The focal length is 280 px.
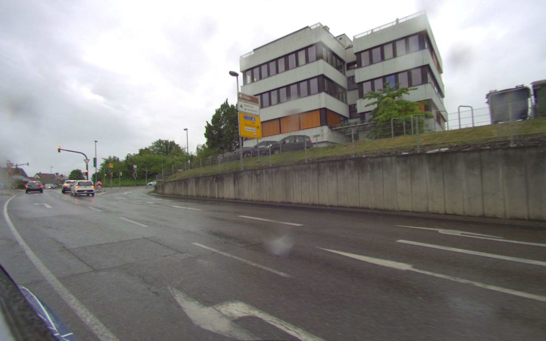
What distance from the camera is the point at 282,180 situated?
14376 mm

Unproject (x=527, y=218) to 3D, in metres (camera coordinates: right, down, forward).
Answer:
(6.97, 1.27, 7.65)

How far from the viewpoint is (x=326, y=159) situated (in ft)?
42.9

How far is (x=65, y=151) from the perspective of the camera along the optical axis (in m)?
43.1

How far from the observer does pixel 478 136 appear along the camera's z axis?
973 cm

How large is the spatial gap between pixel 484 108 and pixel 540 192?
2.66m

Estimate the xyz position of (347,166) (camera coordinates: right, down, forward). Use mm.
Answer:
(3220, -131, 11631)

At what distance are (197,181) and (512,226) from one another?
1778cm

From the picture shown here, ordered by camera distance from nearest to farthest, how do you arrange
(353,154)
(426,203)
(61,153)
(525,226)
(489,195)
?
(525,226) → (489,195) → (426,203) → (353,154) → (61,153)

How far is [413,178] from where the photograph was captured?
9.78 m

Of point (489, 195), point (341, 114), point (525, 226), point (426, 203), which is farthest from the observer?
point (341, 114)

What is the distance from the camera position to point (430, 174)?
30.7ft

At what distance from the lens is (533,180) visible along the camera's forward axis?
24.8 feet

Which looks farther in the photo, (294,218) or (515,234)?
(294,218)

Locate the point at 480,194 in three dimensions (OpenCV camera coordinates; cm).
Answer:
(625, 72, 837)

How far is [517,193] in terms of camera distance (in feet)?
25.5

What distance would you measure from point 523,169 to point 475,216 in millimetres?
1733

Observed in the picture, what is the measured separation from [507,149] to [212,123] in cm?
3595

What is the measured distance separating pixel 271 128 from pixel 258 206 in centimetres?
1722

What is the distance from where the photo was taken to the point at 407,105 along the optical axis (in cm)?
2454

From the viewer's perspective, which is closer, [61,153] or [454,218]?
[454,218]

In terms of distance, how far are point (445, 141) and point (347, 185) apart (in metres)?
3.82
